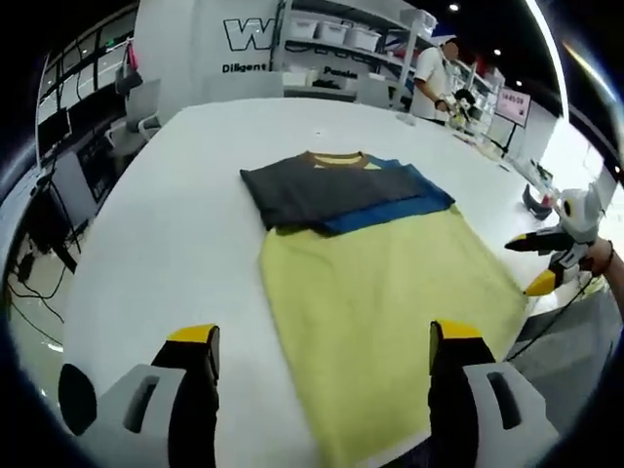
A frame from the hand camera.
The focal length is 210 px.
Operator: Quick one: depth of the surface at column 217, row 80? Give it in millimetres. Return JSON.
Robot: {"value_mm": 751}
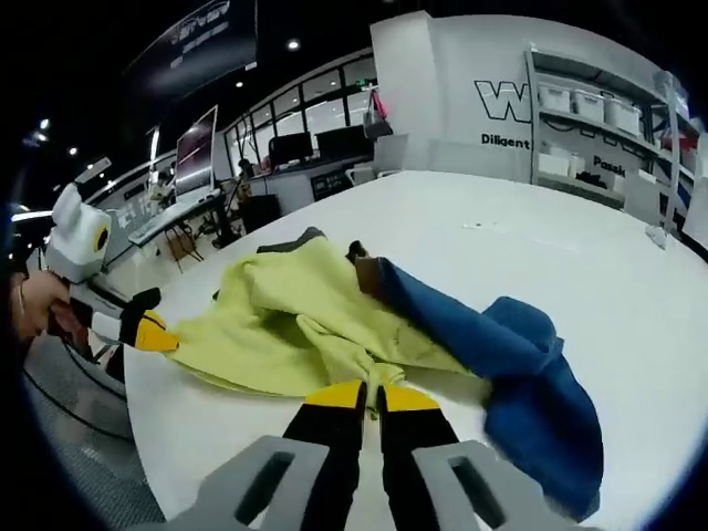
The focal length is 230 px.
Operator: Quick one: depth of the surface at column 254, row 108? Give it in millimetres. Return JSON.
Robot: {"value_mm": 3849}
